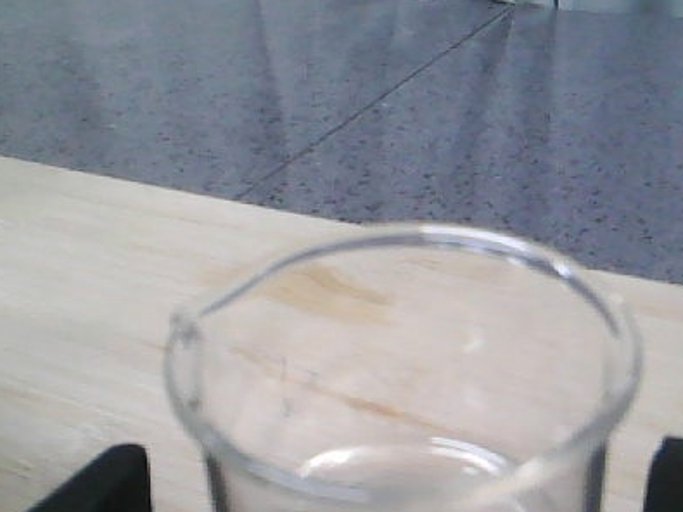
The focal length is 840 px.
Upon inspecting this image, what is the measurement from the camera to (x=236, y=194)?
1.025 feet

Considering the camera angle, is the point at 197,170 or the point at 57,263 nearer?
the point at 57,263

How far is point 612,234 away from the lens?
267mm

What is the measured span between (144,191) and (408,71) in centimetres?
19.9

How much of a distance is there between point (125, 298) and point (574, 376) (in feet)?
0.370

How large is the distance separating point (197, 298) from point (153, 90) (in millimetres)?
236

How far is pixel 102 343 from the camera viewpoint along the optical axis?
20.1 centimetres

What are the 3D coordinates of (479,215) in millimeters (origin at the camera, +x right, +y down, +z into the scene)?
(47, -14, 286)

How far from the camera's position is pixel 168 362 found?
0.188m

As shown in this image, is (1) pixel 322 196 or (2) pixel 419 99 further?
(2) pixel 419 99

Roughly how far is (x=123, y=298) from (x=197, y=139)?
15.8cm

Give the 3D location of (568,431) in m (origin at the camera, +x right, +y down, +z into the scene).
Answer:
(0.044, 0.034, 0.161)

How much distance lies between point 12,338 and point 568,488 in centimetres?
13.2

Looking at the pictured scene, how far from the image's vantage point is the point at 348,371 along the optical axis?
184mm

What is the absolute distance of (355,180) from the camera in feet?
1.043

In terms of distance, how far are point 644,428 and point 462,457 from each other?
0.119ft

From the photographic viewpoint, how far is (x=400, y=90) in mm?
407

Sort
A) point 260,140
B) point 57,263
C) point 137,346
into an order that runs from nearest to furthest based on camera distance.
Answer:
point 137,346 → point 57,263 → point 260,140

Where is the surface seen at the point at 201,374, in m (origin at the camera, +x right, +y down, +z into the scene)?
(-0.030, 0.026, 0.186)

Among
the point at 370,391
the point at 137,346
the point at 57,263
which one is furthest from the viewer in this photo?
the point at 57,263

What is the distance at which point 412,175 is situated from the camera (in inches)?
12.57

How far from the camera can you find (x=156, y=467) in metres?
0.162
